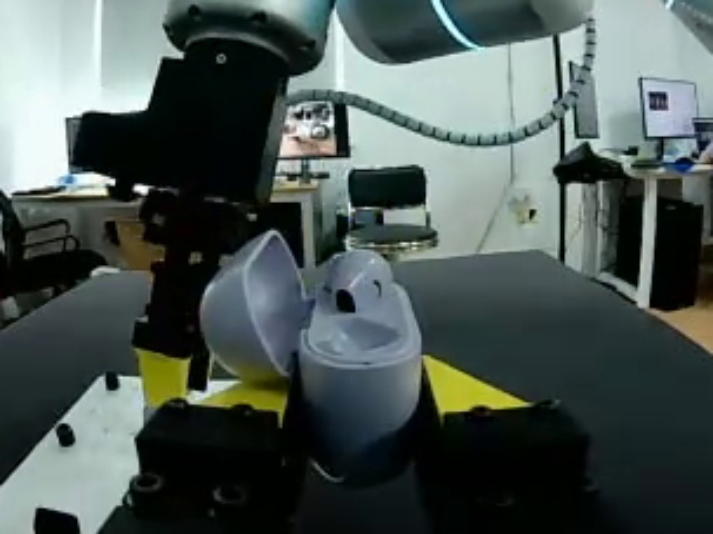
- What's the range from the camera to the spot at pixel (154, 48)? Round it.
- Approx. 103 in.
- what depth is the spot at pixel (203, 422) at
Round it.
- Approx. 3 in.
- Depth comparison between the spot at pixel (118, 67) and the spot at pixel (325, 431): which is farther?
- The spot at pixel (118, 67).
